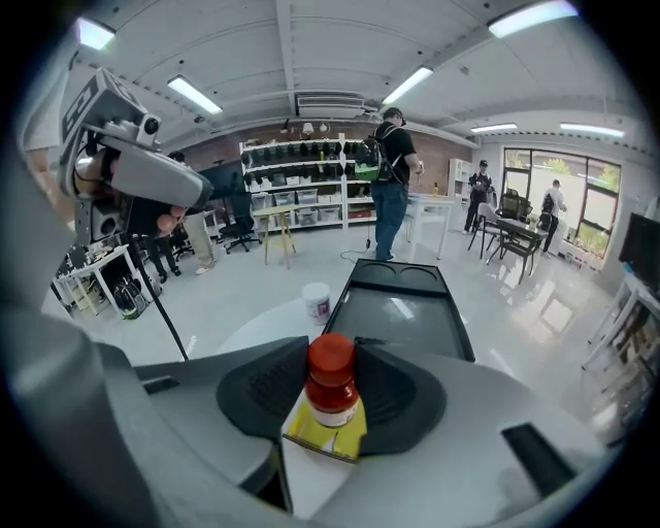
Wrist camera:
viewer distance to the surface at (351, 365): 0.09 m.
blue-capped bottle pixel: Not in frame.
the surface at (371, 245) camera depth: 2.52 m.
